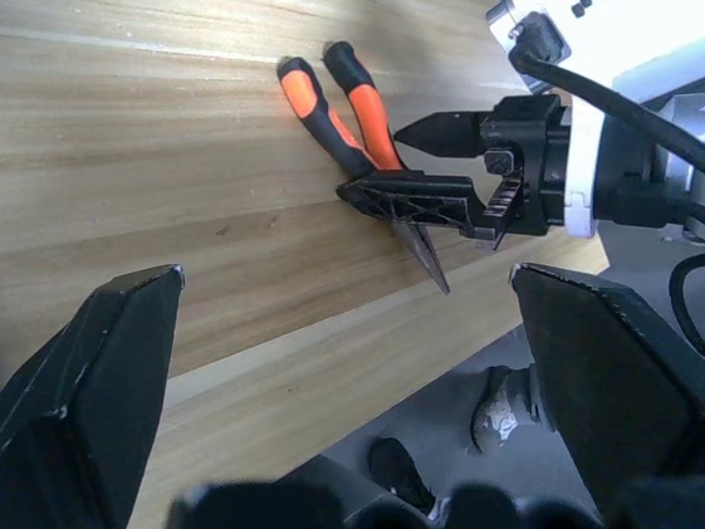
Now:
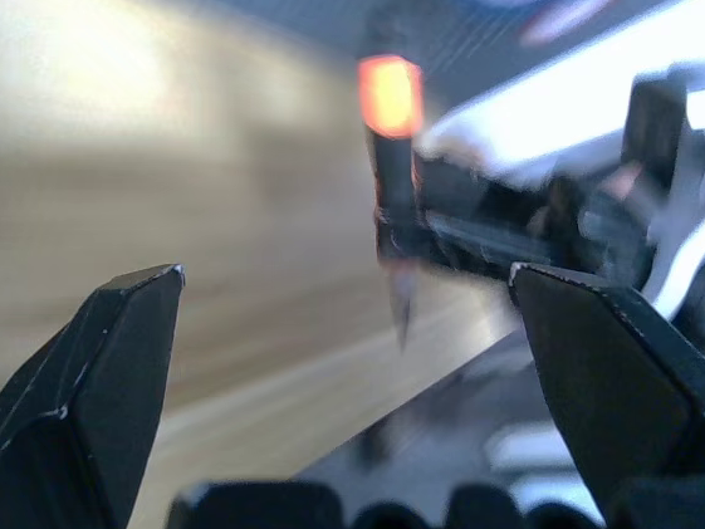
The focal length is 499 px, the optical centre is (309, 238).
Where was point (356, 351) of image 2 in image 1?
[460, 264]
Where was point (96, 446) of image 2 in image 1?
on the gripper
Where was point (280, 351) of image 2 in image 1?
[368, 265]
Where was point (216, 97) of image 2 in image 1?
out of view
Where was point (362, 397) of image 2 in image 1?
[468, 317]
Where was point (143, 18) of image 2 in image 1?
out of view
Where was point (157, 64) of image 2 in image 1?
out of view
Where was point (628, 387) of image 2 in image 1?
on the gripper
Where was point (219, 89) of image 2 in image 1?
out of view
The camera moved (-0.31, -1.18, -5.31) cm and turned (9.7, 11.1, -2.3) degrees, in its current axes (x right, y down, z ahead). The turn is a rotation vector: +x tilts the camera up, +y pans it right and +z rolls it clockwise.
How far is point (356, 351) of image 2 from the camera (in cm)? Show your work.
Match in image 1: (460, 264)
Lens distortion: small
Corrected for the turn = (460, 264) rotated by (-9.7, -11.1, 2.3) degrees = (358, 352)
Parallax in x = 358 - 356 = 2 px, too small to triangulate
Depth by eye ≈ 37.6 cm
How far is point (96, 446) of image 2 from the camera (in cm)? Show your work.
Match in image 1: it moves with the camera, so can't triangulate
Depth by eye ≈ 6.5 cm
